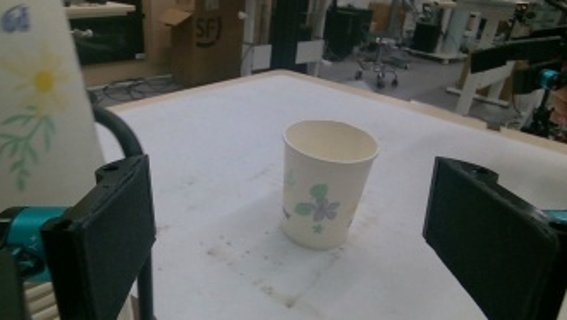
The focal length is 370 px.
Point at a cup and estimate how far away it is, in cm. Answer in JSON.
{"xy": [313, 176], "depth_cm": 24.8}
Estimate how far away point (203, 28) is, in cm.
253.5
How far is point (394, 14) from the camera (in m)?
4.382
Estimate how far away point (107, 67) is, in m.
2.633
